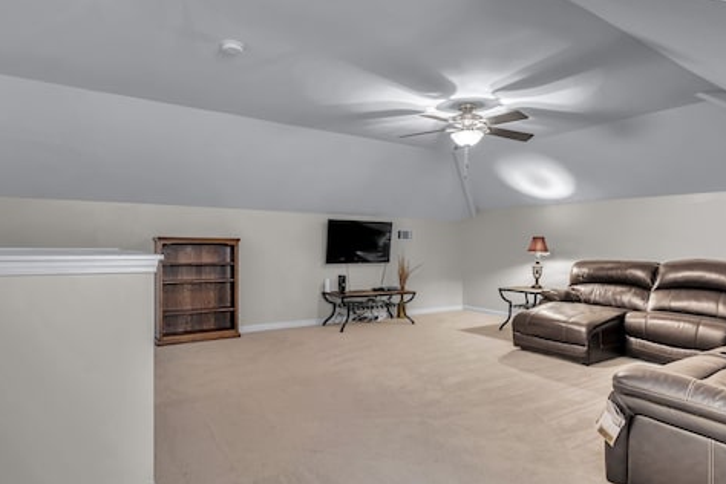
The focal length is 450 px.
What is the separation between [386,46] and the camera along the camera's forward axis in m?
3.06

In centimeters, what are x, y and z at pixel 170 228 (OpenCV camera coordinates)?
(-232, -17, 567)

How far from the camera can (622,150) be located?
501cm

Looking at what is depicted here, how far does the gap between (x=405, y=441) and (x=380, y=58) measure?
260 cm

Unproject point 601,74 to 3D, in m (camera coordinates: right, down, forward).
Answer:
(1.87, -1.32, 3.42)

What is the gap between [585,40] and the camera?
2.89 metres

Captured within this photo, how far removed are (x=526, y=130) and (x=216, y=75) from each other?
11.1 feet

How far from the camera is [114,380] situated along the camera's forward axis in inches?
85.2

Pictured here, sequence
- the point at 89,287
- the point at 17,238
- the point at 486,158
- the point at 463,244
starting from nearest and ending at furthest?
the point at 89,287, the point at 17,238, the point at 486,158, the point at 463,244

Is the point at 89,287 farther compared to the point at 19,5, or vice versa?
the point at 19,5

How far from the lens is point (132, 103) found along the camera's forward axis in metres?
4.30

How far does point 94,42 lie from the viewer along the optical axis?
309cm

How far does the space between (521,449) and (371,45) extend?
274cm

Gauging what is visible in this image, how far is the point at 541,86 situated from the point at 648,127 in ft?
5.56

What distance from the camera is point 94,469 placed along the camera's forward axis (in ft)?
7.01

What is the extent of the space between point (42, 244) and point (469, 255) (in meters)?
6.07

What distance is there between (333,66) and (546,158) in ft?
11.5

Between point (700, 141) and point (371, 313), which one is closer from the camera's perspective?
point (700, 141)

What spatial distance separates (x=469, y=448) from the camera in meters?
2.74

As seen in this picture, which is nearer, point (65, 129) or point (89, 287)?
point (89, 287)

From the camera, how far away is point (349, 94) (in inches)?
158

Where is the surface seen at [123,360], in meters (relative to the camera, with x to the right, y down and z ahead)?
(-1.09, 0.54, 2.18)

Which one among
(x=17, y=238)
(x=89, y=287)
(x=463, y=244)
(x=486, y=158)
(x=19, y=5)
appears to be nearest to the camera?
(x=89, y=287)
